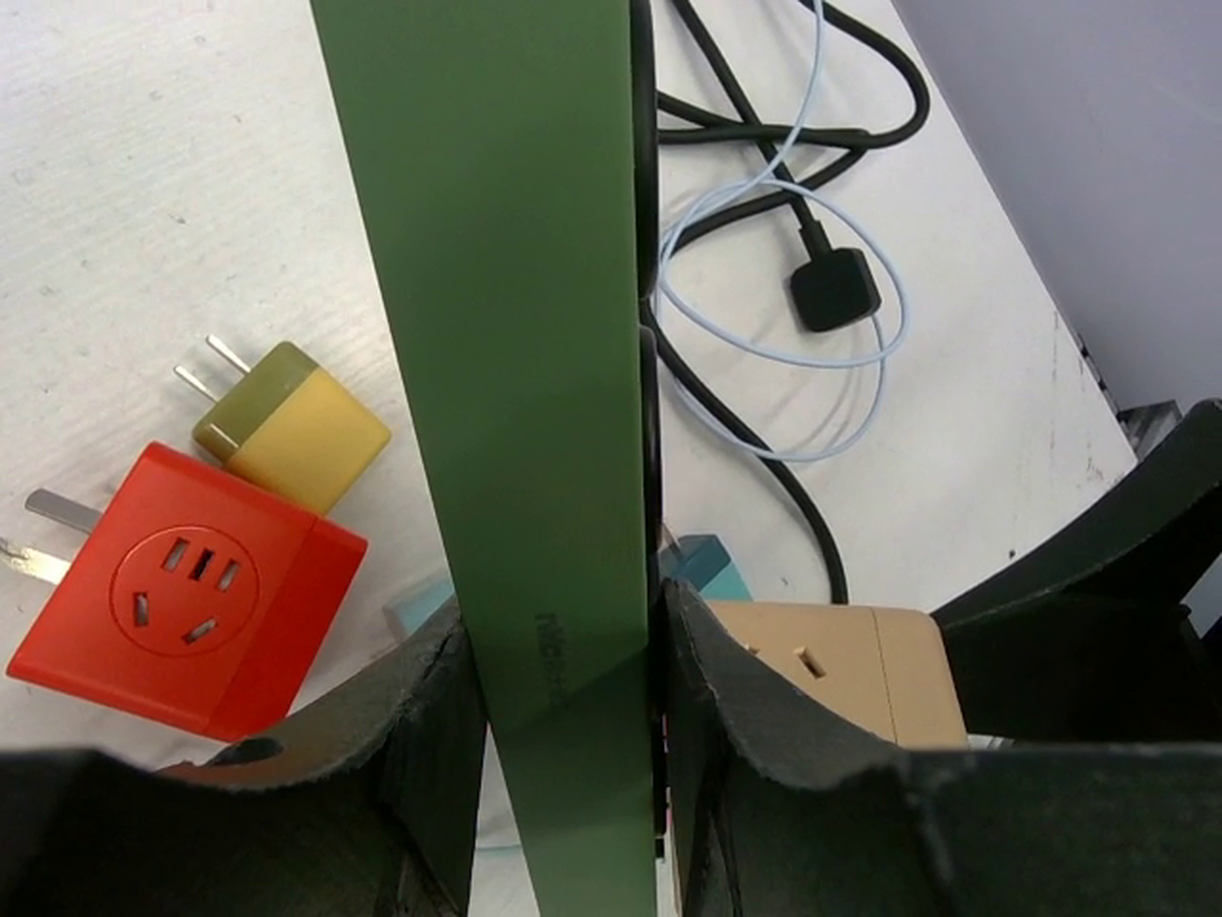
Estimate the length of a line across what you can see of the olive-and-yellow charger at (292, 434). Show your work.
Physical span ≈ 4.4 cm
Endpoints: (236, 384), (350, 486)
Apparent span = √((350 − 236)² + (486 − 384)²) = 153 px
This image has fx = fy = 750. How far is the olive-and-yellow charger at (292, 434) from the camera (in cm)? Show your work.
Distance from the camera = focal length × physical span / apparent span = 750 × 4.4 / 153 = 21.6 cm
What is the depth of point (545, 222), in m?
0.08
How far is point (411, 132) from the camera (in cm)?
7.0
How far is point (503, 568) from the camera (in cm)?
10.4
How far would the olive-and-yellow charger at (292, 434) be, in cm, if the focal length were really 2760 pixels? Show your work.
Distance from the camera = focal length × physical span / apparent span = 2760 × 4.4 / 153 = 79.4 cm
